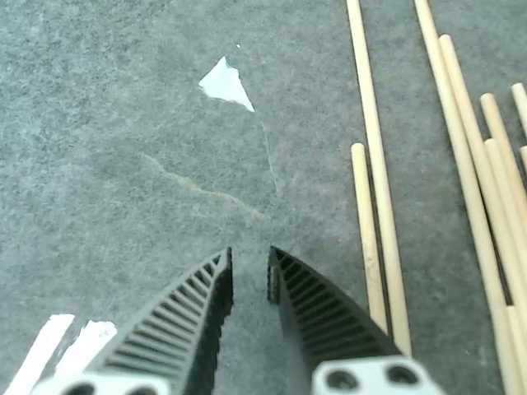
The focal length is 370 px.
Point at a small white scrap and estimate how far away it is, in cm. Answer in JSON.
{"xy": [220, 84], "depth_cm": 17.9}
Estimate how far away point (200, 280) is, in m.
0.113
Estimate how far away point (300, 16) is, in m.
0.188
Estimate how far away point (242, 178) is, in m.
0.166
